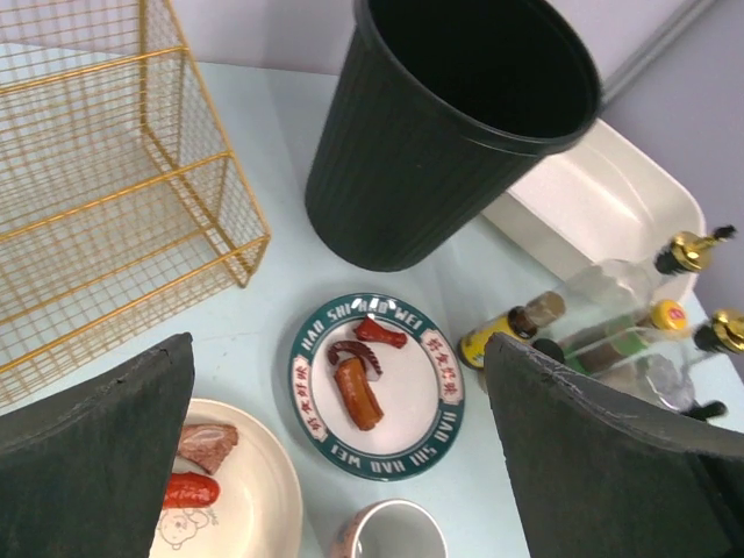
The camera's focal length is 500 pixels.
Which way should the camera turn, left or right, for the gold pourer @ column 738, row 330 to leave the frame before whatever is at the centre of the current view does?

Left.

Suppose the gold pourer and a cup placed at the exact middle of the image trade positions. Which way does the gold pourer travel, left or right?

Left.

